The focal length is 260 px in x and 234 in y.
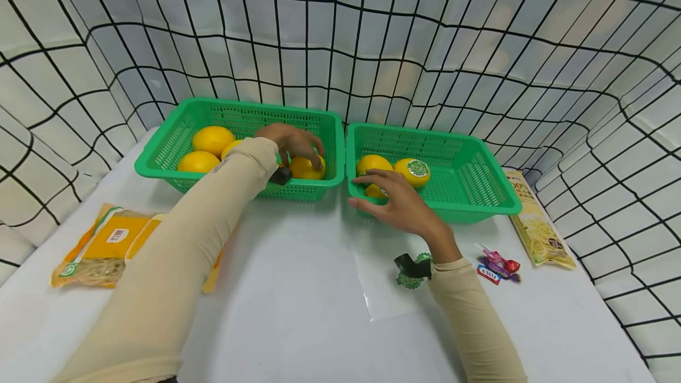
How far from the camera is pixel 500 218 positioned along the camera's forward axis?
2.034ft

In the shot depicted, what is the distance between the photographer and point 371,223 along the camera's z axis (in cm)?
54.7

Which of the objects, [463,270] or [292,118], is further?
[292,118]

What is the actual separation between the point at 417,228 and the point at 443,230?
0.119ft

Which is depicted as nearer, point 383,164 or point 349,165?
point 349,165

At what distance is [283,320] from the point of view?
0.400 metres

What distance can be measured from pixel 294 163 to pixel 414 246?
1.005 feet

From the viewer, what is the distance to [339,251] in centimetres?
48.8

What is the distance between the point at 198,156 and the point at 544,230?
743mm

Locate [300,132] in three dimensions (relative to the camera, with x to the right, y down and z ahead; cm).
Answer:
(-8.6, -10.8, 43.1)

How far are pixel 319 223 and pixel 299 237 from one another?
5.4 cm

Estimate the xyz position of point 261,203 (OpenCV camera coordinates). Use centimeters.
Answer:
(-18.4, 2.7, 52.6)

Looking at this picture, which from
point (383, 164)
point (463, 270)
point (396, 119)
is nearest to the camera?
point (463, 270)

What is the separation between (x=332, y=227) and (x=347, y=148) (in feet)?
0.600

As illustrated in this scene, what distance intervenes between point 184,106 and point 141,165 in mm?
194

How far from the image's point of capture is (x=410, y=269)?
0.411 m

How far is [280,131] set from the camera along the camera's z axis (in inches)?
15.57

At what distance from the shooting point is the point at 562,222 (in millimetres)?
613

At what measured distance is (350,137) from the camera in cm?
56.3

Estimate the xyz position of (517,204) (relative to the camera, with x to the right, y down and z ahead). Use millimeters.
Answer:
(325, 29, 509)

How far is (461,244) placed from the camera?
1.845 feet

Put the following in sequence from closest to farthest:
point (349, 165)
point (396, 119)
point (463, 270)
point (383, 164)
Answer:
point (463, 270)
point (349, 165)
point (383, 164)
point (396, 119)

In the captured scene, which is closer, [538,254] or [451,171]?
[538,254]
